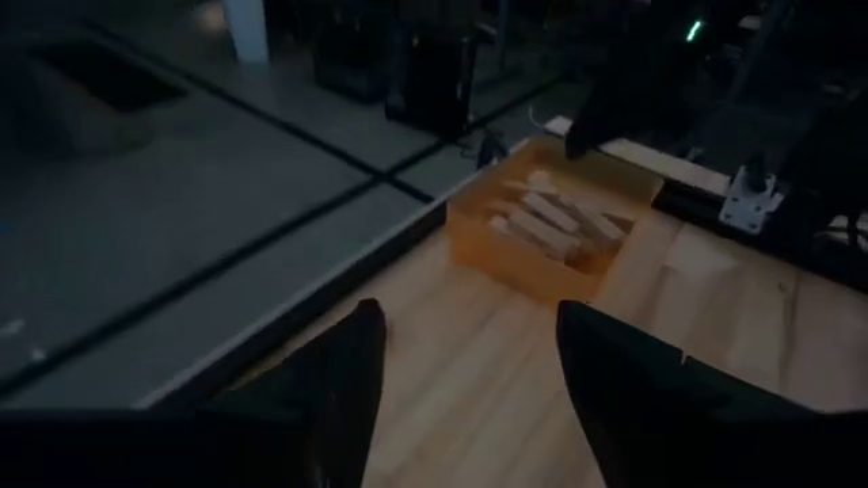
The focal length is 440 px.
I'm aiming for the orange tray at (503,260): left or right from here? Answer in a sentence. Pretty sure it's right.
Determine the axial distance between the fingertips and the orange tray at (503,260). [millimetres] Tell me briefly. Close to 346 millimeters.
